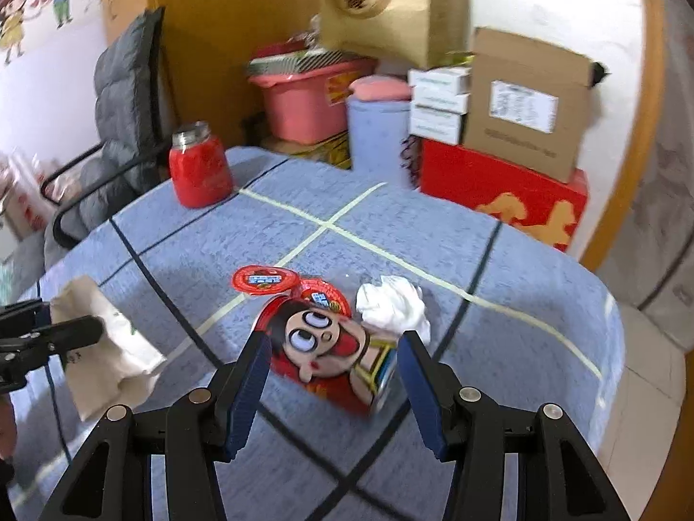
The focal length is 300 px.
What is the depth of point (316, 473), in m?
0.140
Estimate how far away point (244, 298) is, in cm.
24.2
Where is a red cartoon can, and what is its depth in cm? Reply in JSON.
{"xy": [324, 350], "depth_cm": 15.3}
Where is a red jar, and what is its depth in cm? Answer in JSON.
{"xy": [202, 177], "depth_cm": 34.1}
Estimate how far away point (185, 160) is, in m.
0.326
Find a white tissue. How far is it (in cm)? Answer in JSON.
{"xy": [394, 305], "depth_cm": 18.0}
